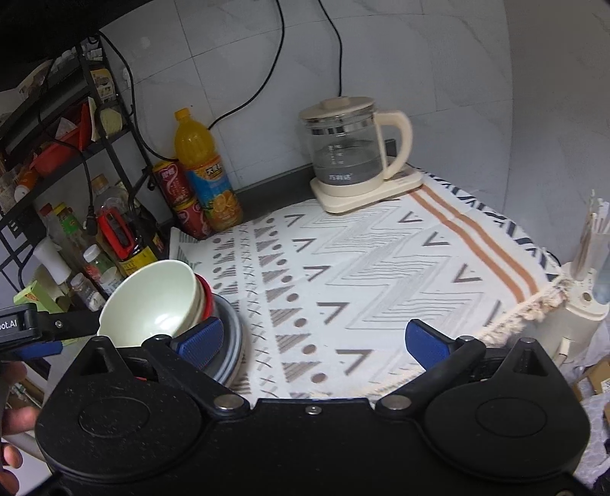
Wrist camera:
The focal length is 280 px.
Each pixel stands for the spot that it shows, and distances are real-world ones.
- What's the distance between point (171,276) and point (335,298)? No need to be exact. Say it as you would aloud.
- twenty-two centimetres
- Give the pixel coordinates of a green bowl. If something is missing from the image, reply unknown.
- (153,301)
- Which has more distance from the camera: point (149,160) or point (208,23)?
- point (149,160)
